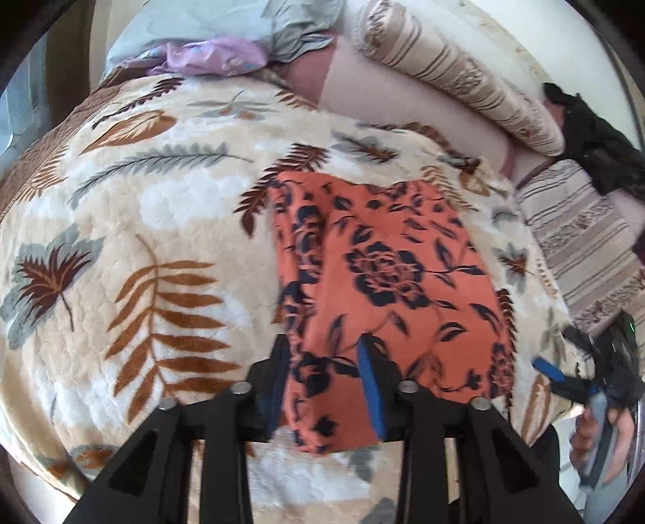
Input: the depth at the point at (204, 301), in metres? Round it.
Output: Approx. 0.17 metres
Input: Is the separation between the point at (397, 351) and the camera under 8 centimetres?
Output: Nope
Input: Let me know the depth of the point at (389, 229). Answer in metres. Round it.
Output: Approx. 0.23 metres
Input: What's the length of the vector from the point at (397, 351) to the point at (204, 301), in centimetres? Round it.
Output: Approx. 14 centimetres
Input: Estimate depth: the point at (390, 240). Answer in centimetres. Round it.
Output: Approx. 21 centimetres
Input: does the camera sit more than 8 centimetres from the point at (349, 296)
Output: Yep
